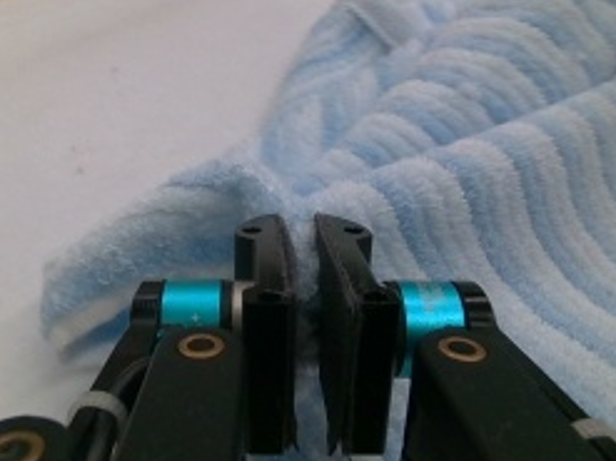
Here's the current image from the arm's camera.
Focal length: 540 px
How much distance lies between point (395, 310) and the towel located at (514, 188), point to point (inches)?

4.0

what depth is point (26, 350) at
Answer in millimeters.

138

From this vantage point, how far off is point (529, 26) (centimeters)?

20.8

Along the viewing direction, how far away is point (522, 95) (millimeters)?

196

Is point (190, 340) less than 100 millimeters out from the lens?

Yes.

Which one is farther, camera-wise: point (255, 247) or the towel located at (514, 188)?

towel located at (514, 188)

